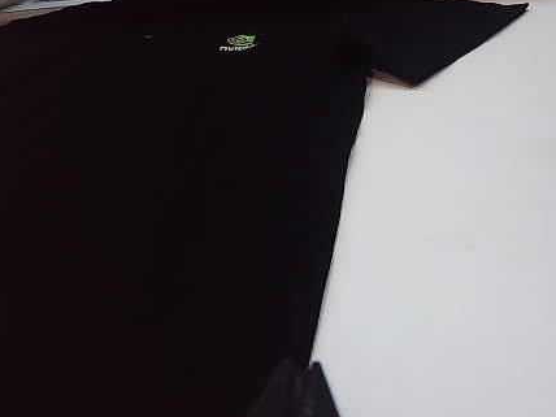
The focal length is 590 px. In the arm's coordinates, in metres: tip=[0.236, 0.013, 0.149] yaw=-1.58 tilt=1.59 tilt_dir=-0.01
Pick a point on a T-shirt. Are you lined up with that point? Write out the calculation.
T-shirt: pixel (144, 146)
Going straight down, the gripper lands: below the image
Error right in the image ≈ -0.167 m
Error up in the image ≈ 0.310 m
Image right, in the arm's axes = (cos(yaw), sin(yaw)) = (cos(-1.58), sin(-1.58)) = (-0.009, -1.000)
Image up, in the arm's axes = (-sin(yaw), cos(yaw)) = (1.000, -0.009)
Move = error right · image right + error up · image up = -0.167 · (-0.009, -1.000) + 0.310 · (1.000, -0.009) = (0.312, 0.164) m
Target = tip + move = (0.236, 0.013) + (0.312, 0.164) = (0.548, 0.177) m
Distance to move = √(0.312² + 0.164²) = 0.352 m
Lined up (within 0.02 m)? 0.352 ≥ 0.02, so no
